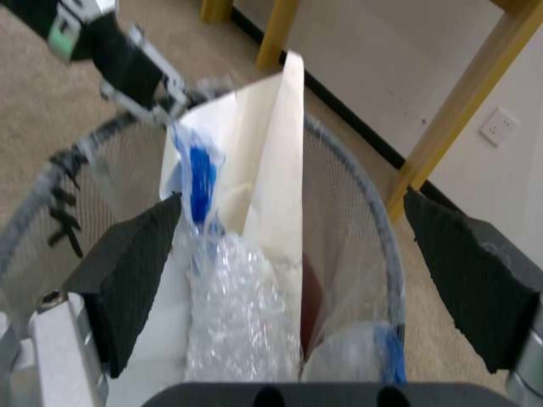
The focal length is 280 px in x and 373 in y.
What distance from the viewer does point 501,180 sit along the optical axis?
1151 mm

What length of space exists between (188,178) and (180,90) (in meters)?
0.06

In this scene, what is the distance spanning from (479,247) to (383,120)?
134.9 centimetres

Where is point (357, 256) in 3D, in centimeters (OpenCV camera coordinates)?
(6.2, 2.9, 20.0)

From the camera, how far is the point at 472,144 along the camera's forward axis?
116.6cm

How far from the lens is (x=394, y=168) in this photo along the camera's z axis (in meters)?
1.32

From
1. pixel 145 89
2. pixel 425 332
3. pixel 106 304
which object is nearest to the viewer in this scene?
pixel 106 304

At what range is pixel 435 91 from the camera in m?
1.19

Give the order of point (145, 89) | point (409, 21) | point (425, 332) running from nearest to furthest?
1. point (145, 89)
2. point (425, 332)
3. point (409, 21)

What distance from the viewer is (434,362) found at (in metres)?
0.68

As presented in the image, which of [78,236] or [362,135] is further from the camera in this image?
[362,135]

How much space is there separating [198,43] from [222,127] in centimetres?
106.8

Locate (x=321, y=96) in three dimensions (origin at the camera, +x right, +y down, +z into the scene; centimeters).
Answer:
(25.0, -40.9, 139.2)

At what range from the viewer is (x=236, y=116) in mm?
213

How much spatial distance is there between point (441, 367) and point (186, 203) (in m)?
0.76

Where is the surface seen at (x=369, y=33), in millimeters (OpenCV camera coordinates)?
(443, -582, 1246)

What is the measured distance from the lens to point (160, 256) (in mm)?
105

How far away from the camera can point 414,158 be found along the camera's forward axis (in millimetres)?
1048

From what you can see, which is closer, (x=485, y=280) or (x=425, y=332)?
(x=485, y=280)

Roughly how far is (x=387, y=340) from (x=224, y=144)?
14.7 centimetres

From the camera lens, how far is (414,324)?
73.1cm

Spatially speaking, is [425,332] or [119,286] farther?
[425,332]

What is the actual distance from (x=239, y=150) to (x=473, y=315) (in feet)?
0.56
